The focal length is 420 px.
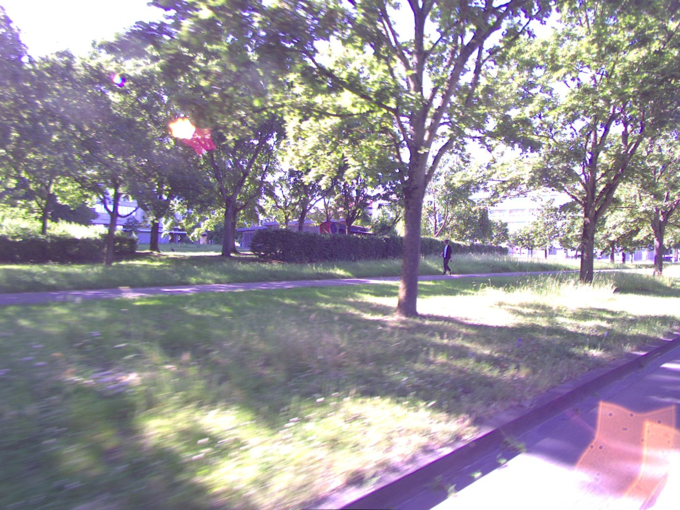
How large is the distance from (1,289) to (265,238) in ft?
42.7

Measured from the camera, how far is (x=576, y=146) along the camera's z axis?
478 inches

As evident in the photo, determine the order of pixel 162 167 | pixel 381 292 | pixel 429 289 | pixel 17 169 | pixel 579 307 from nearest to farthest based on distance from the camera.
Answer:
pixel 579 307
pixel 381 292
pixel 429 289
pixel 162 167
pixel 17 169

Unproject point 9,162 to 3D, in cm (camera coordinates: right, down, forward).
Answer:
(-1577, -424, 2064)

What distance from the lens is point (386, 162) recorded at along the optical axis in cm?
829

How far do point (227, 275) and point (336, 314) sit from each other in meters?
7.40

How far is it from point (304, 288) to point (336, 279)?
472cm

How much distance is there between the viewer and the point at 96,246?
24633 millimetres

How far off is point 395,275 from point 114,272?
11.0m

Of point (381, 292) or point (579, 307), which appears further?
point (381, 292)

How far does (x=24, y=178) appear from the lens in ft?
75.1

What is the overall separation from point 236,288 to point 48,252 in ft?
56.8

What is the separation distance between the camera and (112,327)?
6.05 metres

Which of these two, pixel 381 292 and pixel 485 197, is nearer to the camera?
pixel 381 292

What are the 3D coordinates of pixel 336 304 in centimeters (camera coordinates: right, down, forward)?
(-7, 105, 920)

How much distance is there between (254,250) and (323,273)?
7.54m

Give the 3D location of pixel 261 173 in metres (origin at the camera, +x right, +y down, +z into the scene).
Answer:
(-6.69, -6.69, 36.14)

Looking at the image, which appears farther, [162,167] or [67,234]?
[67,234]

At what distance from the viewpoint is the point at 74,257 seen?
24.1 meters

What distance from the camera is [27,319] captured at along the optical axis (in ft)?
20.7

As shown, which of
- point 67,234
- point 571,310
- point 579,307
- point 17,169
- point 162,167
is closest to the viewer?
point 571,310

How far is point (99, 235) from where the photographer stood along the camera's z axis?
25313mm

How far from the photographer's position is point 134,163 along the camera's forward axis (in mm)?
17789
